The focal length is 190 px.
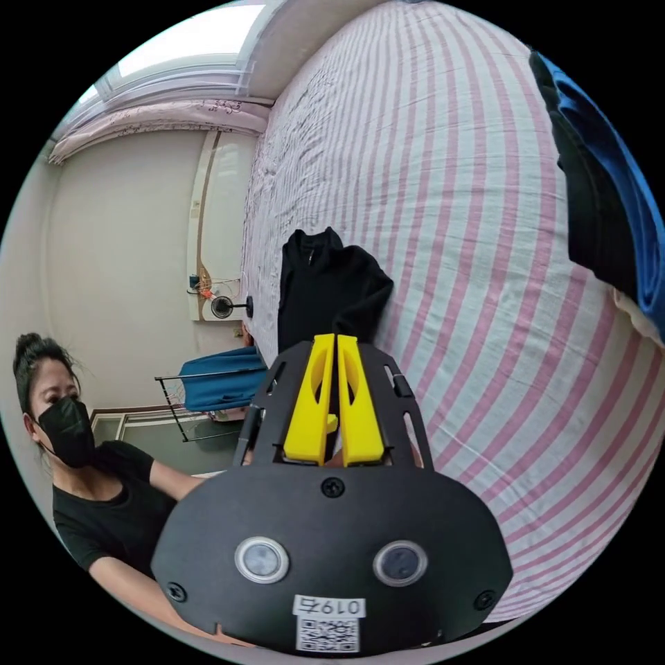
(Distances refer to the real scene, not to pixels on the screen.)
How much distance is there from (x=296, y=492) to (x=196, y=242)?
7.055ft

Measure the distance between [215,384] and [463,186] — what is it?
1715mm

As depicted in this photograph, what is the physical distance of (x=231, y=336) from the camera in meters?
2.07

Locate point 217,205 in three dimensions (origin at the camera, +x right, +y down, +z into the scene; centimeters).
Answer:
(-111.6, -123.7, 137.7)

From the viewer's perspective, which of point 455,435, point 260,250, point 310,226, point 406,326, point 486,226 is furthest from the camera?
point 260,250

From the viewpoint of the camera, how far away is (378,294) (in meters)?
0.26

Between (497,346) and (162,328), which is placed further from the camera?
(162,328)

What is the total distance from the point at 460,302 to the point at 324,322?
0.31 metres

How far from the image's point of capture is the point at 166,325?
1.64 m

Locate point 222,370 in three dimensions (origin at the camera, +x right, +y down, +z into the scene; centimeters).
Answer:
(-93.8, 28.3, 142.9)

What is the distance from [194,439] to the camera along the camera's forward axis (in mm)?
1424

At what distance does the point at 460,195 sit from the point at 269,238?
952 millimetres

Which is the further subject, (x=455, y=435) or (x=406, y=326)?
(x=406, y=326)

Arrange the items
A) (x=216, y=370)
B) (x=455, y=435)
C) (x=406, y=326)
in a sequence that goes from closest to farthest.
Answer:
(x=455, y=435)
(x=406, y=326)
(x=216, y=370)

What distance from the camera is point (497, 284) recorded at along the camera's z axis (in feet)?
0.47

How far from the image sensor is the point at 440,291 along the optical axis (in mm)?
199

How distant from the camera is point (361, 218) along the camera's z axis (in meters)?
0.30

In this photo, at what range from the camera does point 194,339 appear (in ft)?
6.11

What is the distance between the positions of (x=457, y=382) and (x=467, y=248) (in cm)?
14.4

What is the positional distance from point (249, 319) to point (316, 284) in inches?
52.69

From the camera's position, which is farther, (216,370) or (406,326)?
(216,370)

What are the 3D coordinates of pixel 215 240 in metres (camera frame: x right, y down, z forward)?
(-1.154, -0.918, 1.516)

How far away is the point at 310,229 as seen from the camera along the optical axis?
0.47 m
